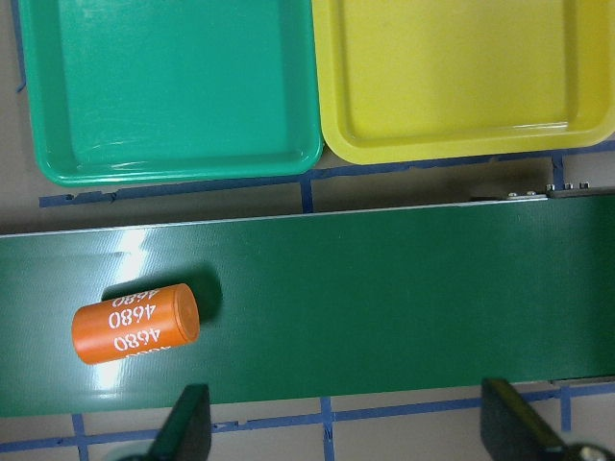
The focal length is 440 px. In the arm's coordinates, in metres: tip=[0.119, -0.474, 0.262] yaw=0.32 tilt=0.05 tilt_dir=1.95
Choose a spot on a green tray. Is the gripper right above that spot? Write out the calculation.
Green tray: pixel (155, 90)
Where the gripper would land: (326, 292)
Offset right in the picture: about -0.151 m
Offset up in the picture: about 0.177 m
Picture right, in the arm's axes = (cos(yaw), sin(yaw)) = (cos(0.32), sin(0.32)) = (0.949, 0.315)
Picture up, in the arm's axes = (-sin(yaw), cos(yaw)) = (-0.315, 0.949)
Move = offset right * picture right + offset up * picture up = -0.151 * (0.949, 0.315) + 0.177 * (-0.315, 0.949) = (-0.199, 0.120) m
New position = tip + move = (0.119, -0.474) + (-0.199, 0.120) = (-0.080, -0.354) m
Distance to move = sqrt((-0.199)^2 + 0.120^2) = 0.232 m
Lined up (within 0.02 m)? 0.232 >= 0.02, so no
